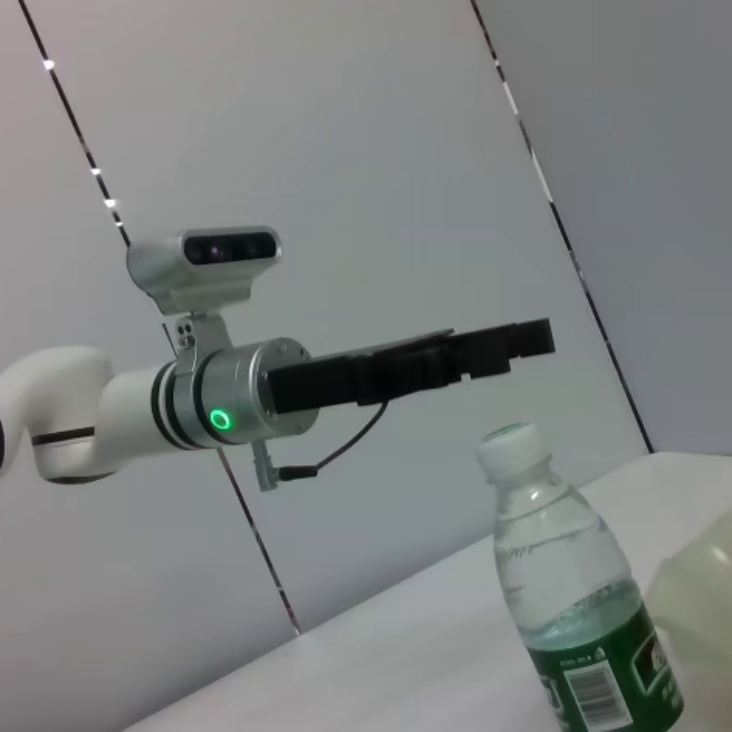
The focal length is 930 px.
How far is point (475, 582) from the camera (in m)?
0.829
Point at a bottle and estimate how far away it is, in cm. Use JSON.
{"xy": [570, 588], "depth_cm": 42.8}
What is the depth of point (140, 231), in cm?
88.2
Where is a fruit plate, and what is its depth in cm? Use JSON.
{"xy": [711, 593], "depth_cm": 52.7}
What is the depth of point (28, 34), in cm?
86.1
